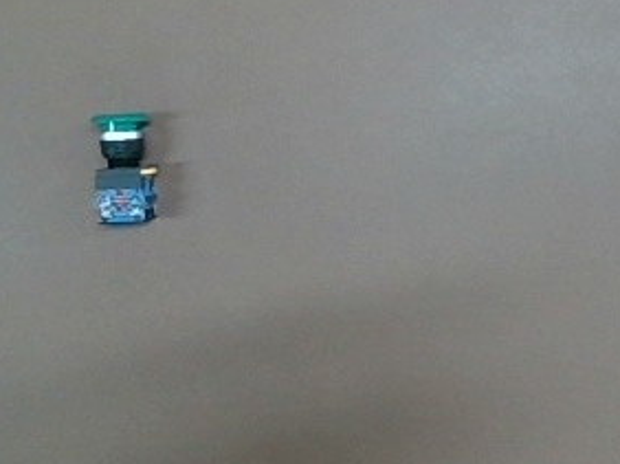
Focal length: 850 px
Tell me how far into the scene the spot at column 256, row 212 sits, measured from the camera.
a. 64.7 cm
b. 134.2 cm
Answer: a. 64.7 cm
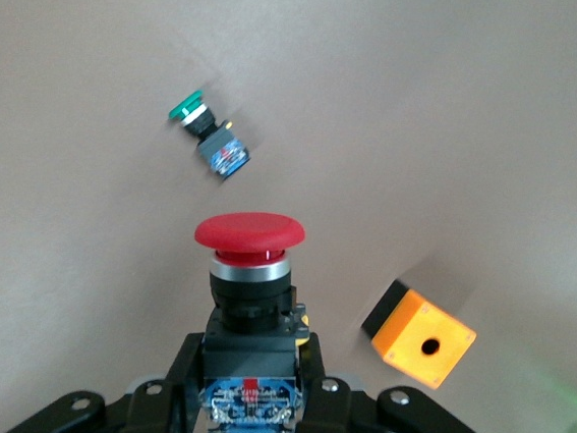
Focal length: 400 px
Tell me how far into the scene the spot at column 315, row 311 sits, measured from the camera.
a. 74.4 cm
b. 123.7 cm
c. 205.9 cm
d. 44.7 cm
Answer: d. 44.7 cm
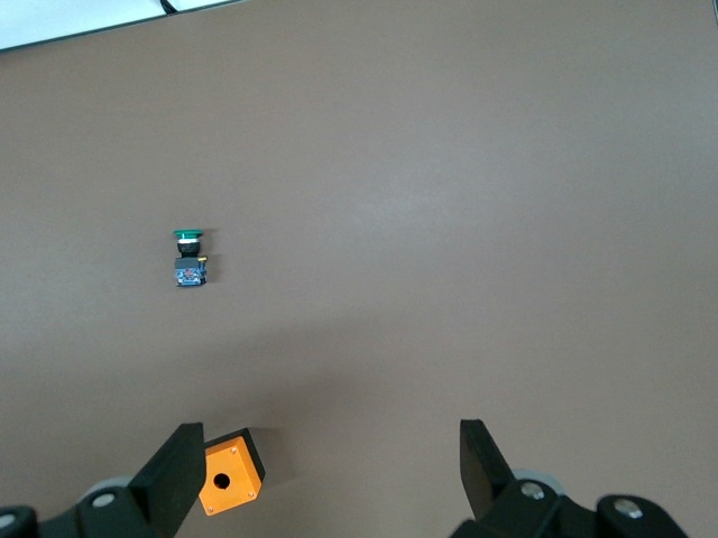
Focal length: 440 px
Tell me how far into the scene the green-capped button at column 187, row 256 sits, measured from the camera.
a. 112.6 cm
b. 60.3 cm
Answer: b. 60.3 cm
